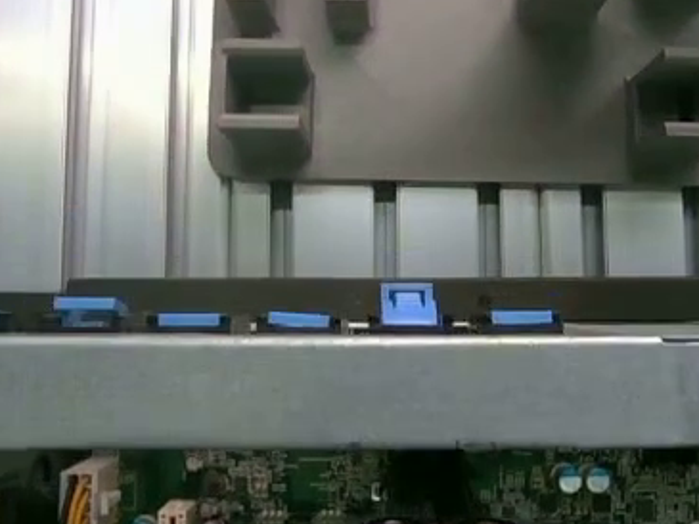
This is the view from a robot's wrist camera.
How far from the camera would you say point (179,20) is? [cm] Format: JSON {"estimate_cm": 29.6}
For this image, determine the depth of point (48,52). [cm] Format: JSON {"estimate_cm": 29.6}
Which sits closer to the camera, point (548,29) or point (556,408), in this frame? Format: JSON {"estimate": "point (556,408)"}
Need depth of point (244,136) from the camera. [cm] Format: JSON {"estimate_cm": 25.8}
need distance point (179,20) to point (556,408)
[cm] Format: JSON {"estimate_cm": 23.8}
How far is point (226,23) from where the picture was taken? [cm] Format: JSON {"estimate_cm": 28.3}
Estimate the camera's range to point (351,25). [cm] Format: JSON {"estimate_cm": 28.3}
